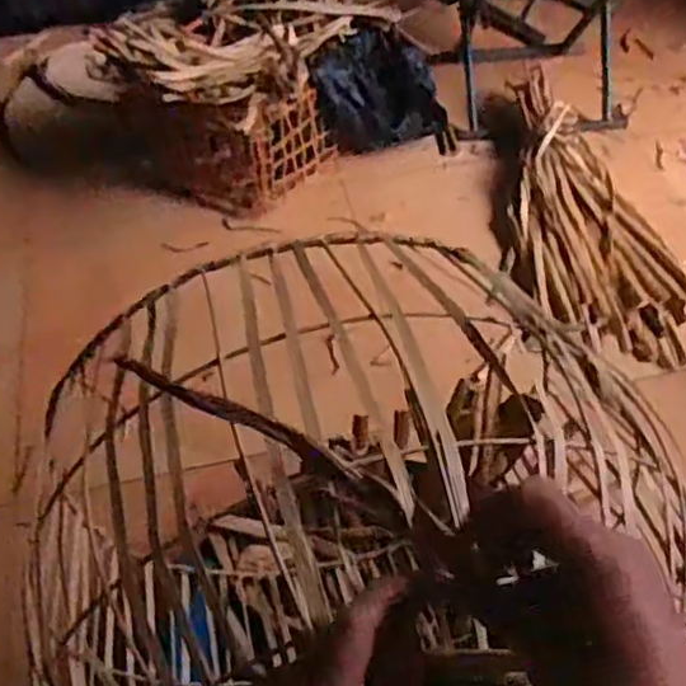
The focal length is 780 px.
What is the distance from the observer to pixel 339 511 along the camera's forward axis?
0.408m

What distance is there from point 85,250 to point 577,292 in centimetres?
84.3

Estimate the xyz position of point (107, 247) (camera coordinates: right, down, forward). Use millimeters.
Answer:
(-413, -160, 1433)

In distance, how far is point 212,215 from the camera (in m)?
1.526

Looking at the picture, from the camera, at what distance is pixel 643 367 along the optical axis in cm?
118.5

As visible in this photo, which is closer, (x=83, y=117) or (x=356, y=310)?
(x=356, y=310)

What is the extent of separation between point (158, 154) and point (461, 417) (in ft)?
4.038

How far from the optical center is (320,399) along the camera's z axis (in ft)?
1.487

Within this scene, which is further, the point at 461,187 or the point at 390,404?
the point at 461,187

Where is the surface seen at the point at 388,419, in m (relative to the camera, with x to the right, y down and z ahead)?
(0.026, 0.044, 0.439)

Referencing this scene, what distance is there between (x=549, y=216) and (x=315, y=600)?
1107mm

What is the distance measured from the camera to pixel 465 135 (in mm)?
1562

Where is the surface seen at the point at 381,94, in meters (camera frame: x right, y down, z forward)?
(0.075, -0.452, 1.544)

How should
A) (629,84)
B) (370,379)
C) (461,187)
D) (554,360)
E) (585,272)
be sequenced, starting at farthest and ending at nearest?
(629,84) → (461,187) → (585,272) → (554,360) → (370,379)

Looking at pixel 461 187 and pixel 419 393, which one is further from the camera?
pixel 461 187

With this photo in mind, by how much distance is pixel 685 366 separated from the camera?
1.181m

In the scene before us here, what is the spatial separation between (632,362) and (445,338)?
78.7 cm

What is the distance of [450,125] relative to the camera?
5.146 feet

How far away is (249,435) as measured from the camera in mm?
433

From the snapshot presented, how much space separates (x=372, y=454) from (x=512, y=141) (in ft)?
4.025

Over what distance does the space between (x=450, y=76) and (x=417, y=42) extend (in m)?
0.087

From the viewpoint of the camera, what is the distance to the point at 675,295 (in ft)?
4.029

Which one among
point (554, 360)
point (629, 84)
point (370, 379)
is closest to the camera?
point (370, 379)
